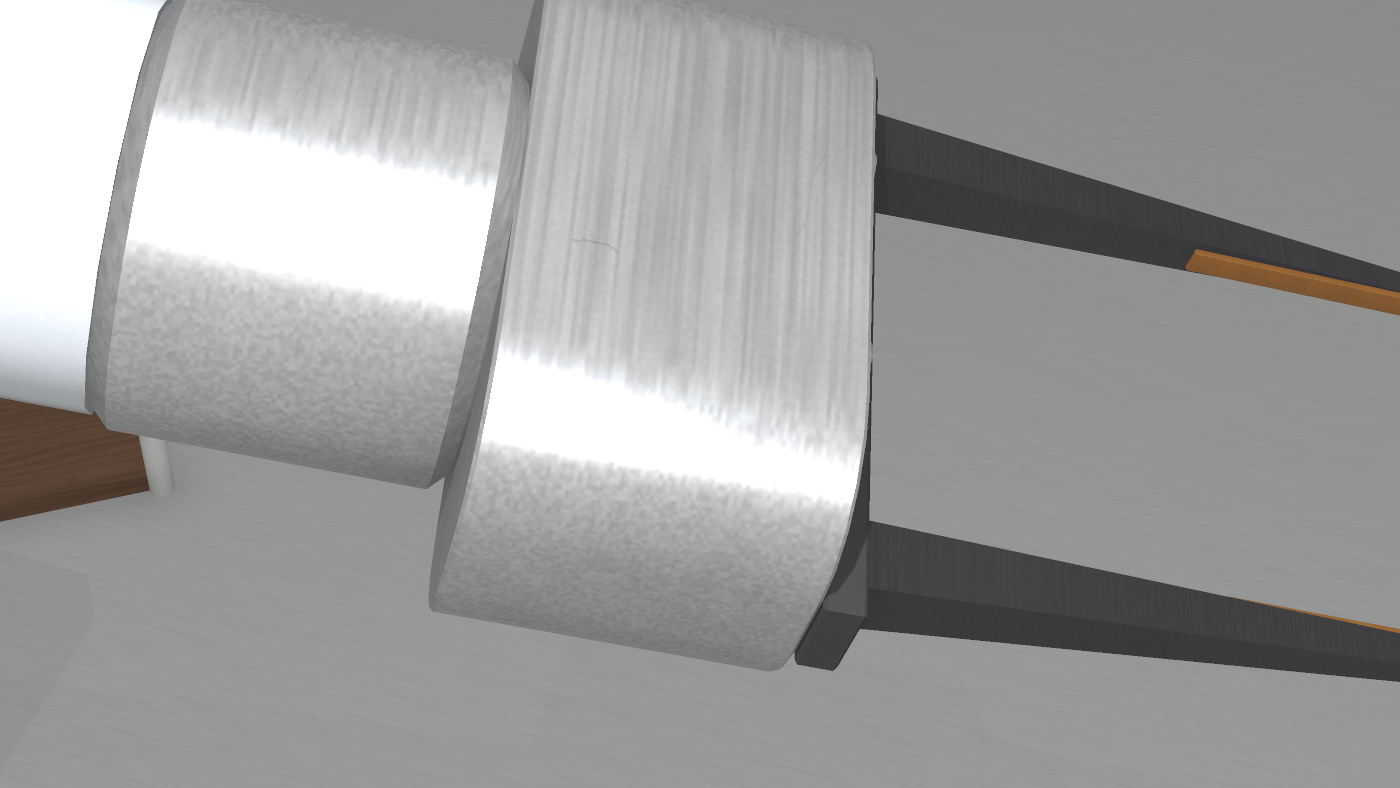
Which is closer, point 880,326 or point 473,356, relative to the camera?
point 473,356

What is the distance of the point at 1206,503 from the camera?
1.72 metres

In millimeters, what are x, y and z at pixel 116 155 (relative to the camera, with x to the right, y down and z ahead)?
(-73, -30, 292)

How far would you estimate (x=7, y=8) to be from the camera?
11.74 inches

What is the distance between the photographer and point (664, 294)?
0.30 metres

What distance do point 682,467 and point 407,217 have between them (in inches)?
1.86

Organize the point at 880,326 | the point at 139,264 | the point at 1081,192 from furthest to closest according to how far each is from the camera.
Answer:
the point at 880,326 → the point at 1081,192 → the point at 139,264

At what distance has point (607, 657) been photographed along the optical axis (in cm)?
160.3

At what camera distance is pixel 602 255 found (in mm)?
301

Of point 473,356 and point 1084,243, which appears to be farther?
point 1084,243

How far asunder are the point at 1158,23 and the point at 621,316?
6.224 feet

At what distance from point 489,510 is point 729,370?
35 millimetres

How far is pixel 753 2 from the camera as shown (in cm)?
211.7

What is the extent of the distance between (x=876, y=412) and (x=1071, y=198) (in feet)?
4.64

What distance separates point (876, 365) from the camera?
1805 mm

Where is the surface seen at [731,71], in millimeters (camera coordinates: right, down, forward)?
(4, -45, 326)

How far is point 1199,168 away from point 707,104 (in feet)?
5.63

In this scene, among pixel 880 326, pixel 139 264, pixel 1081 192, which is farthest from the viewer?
pixel 880 326

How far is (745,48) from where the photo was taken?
32.9 cm

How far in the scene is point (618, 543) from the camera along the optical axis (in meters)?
0.29

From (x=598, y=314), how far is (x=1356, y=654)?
0.382ft

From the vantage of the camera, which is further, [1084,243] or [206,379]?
[1084,243]

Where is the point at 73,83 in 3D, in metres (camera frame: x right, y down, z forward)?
(-0.079, -0.039, 0.294)
